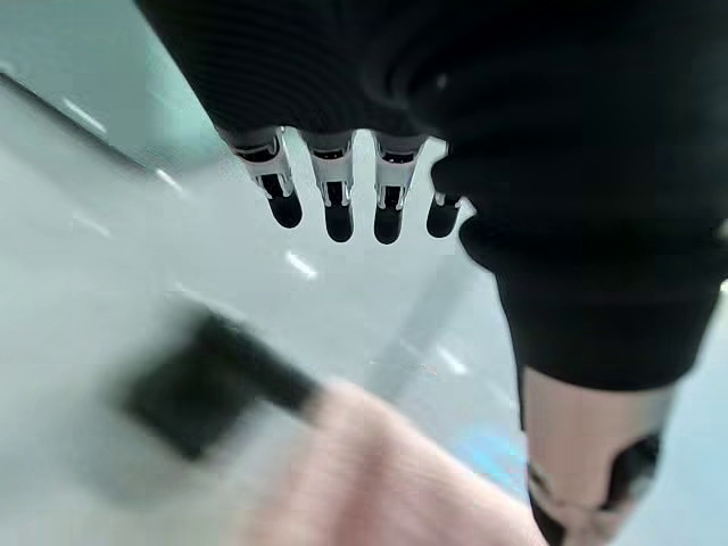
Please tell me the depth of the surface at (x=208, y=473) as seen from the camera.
I'd say 12.1cm.
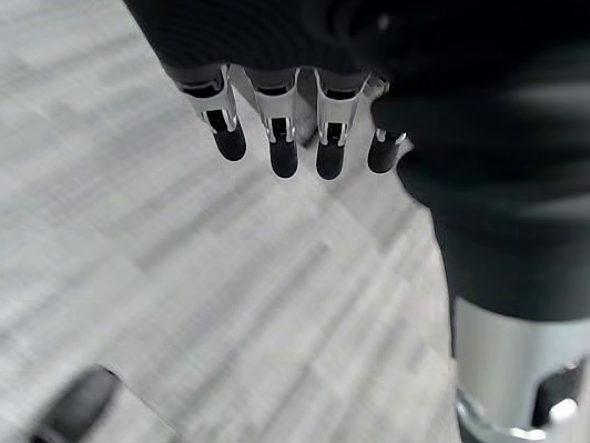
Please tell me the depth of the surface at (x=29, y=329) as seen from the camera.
I'd say 49.5cm.
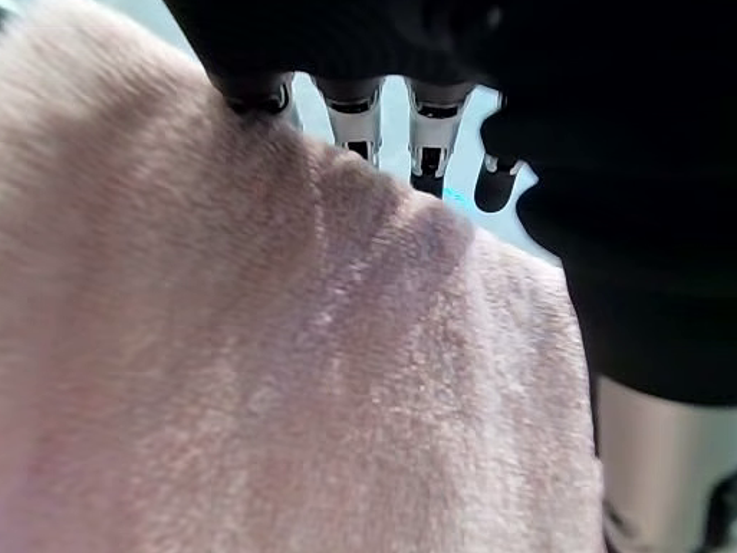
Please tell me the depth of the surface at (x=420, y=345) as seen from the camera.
I'd say 13.6cm.
